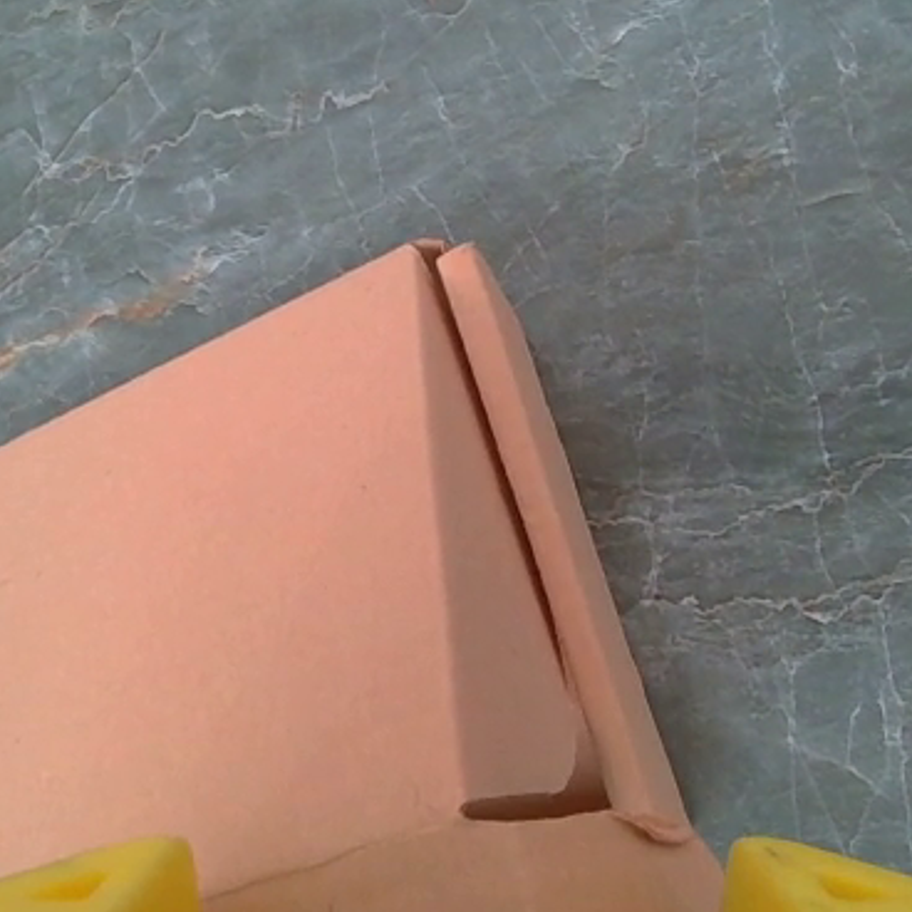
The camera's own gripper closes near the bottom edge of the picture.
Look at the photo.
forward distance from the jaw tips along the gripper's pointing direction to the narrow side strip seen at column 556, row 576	46mm.
